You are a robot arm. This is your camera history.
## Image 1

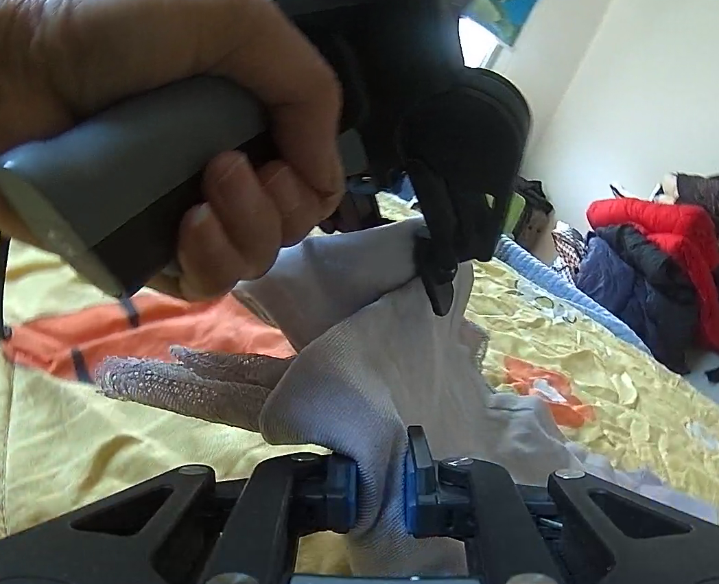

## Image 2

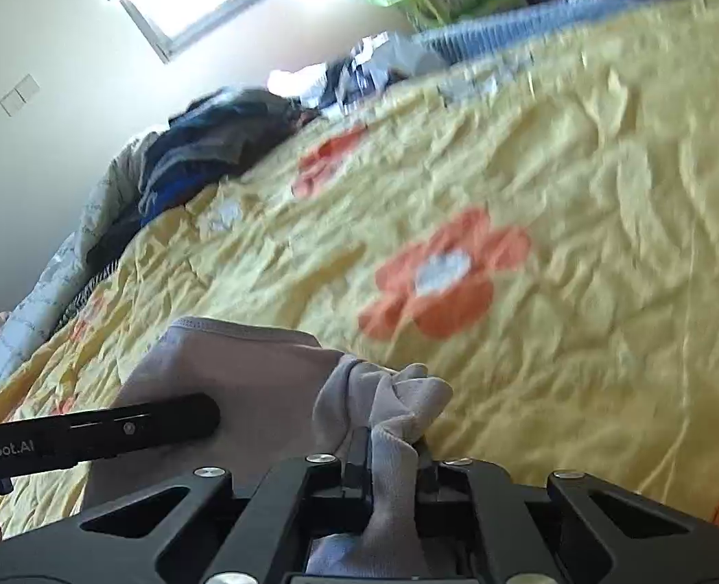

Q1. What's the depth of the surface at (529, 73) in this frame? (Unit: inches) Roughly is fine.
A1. About 17 in

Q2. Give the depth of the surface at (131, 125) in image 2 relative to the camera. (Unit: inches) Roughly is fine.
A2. About 76 in

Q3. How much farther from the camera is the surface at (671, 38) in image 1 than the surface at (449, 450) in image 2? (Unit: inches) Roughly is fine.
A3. 78 in

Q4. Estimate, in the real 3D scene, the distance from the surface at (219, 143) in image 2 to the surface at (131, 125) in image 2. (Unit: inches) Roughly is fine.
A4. About 59 in

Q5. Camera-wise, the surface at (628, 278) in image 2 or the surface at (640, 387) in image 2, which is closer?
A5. The surface at (640, 387) in image 2

